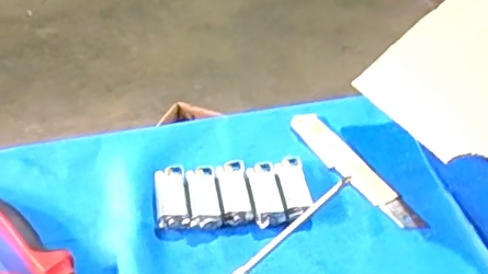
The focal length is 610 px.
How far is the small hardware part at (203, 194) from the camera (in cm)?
39.9
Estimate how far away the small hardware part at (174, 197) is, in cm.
39.5
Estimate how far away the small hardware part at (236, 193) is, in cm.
40.3
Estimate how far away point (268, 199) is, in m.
0.40
